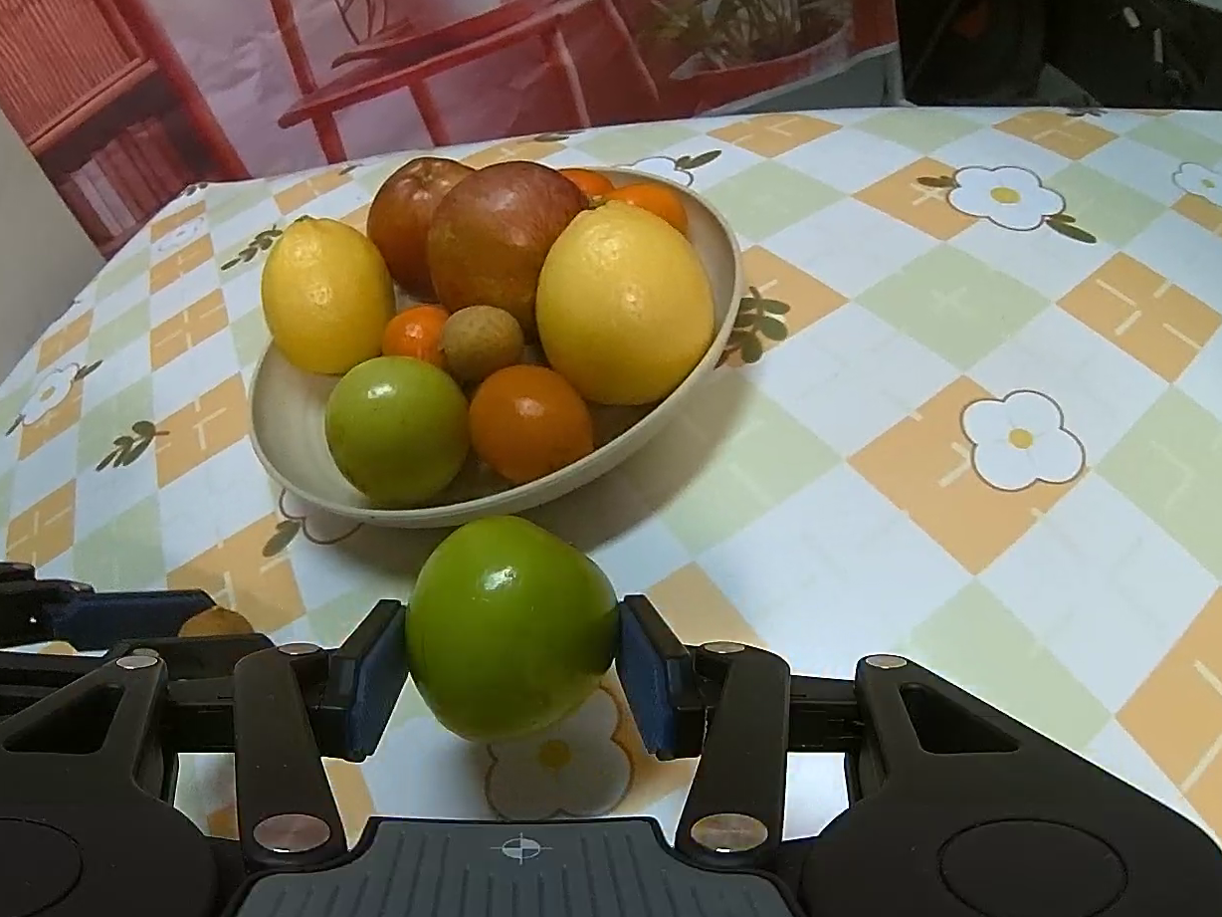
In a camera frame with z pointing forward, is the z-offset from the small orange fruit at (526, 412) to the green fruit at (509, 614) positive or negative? Negative.
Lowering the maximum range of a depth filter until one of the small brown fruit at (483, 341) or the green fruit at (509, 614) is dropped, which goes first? The small brown fruit.
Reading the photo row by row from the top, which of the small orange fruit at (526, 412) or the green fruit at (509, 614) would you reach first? The small orange fruit.
